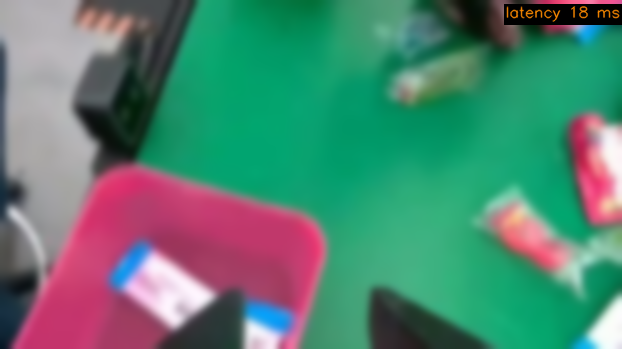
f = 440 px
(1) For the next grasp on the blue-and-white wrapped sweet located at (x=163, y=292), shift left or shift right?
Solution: left
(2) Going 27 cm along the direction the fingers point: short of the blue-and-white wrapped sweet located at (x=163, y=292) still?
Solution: no
